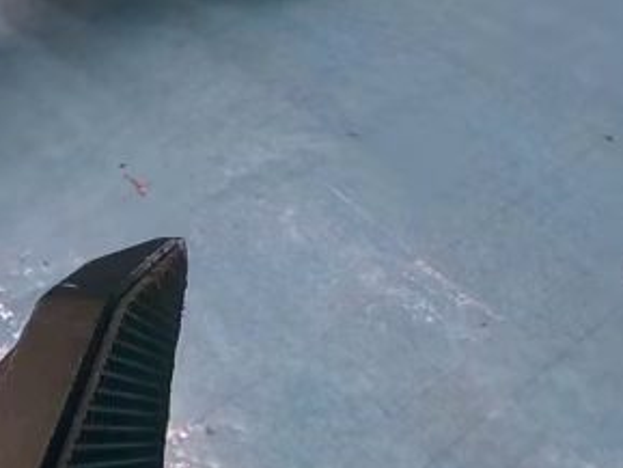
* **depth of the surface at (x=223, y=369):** 17.9 centimetres
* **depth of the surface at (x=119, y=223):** 21.7 centimetres
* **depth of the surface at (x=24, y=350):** 7.4 centimetres
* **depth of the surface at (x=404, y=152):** 22.2 centimetres
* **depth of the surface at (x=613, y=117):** 22.3 centimetres
